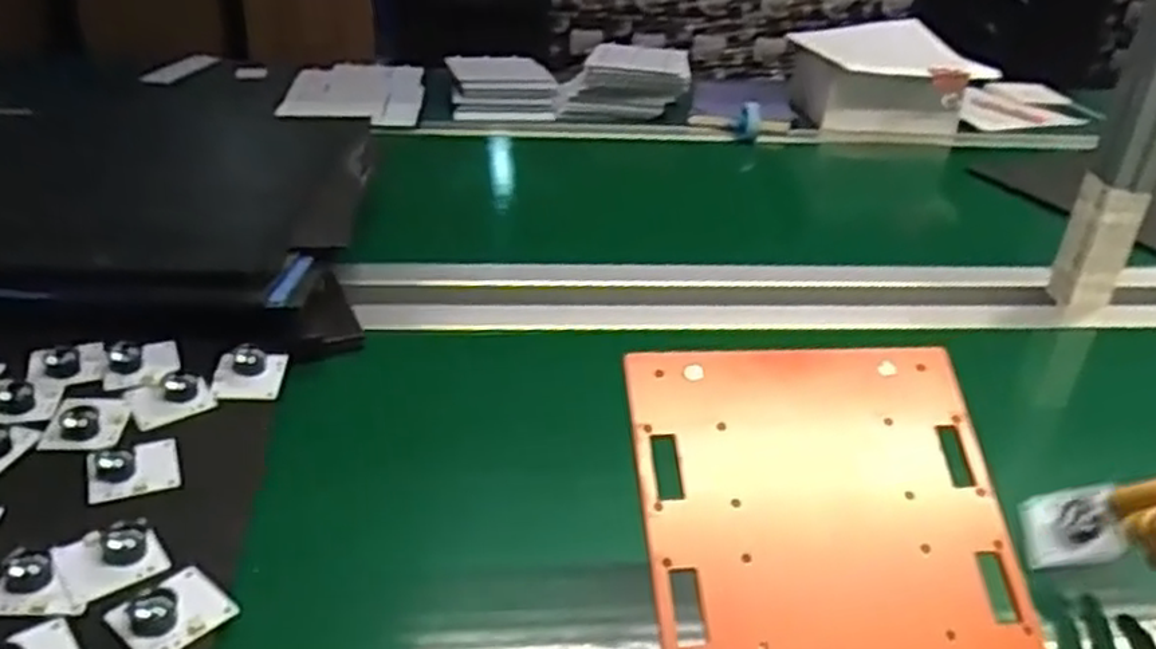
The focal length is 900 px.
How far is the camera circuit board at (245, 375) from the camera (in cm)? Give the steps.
Endpoints: (214, 372), (285, 372)
True size: about 5.0 cm
Size in the image = 285 - 214 = 71 px
Depth = focal length * true size / size in the image = 900 * 5.0 / 71 = 63.4 cm
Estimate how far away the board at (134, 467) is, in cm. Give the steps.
Endpoints: (87, 481), (179, 463)
True size: about 5.7 cm
Size in the image = sqrt((179 - 87)^2 + (481 - 463)^2) = 94 px
Depth = focal length * true size / size in the image = 900 * 5.7 / 94 = 54.6 cm
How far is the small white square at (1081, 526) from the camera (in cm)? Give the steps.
Endpoints: (1025, 555), (1127, 539)
True size: about 6.2 cm
Size in the image = sqrt((1127 - 1025)^2 + (555 - 539)^2) = 103 px
Depth = focal length * true size / size in the image = 900 * 6.2 / 103 = 54.2 cm
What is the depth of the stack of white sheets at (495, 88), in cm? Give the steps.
Endpoints: (453, 91), (558, 90)
True size: about 15.7 cm
Size in the image = sqrt((558 - 453)^2 + (91 - 90)^2) = 105 px
Depth = focal length * true size / size in the image = 900 * 15.7 / 105 = 134.6 cm
